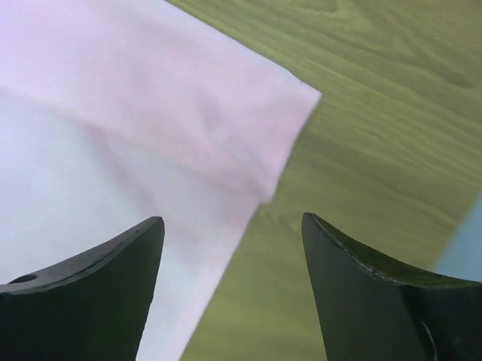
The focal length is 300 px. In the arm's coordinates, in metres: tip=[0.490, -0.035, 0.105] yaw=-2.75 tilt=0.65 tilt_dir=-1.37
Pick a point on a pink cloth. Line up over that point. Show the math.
Pink cloth: pixel (139, 114)
Going straight down, the gripper lands at: (220, 180)
Error right in the picture ≈ -0.056 m
Error up in the picture ≈ 0.051 m
Picture right, in the arm's axes = (cos(yaw), sin(yaw)) = (cos(-2.75), sin(-2.75)) = (-0.924, -0.382)
Picture up, in the arm's axes = (-sin(yaw), cos(yaw)) = (0.382, -0.924)
Move = error right × picture right + error up × picture up = -0.056 × (-0.924, -0.382) + 0.051 × (0.382, -0.924) = (0.071, -0.026) m
Goal = tip + move = (0.490, -0.035) + (0.071, -0.026) = (0.561, -0.061) m
Length of the move = √(0.071² + (-0.026)²) = 0.076 m
Already lined up (within 0.02 m)? 0.076 ≥ 0.02, so no
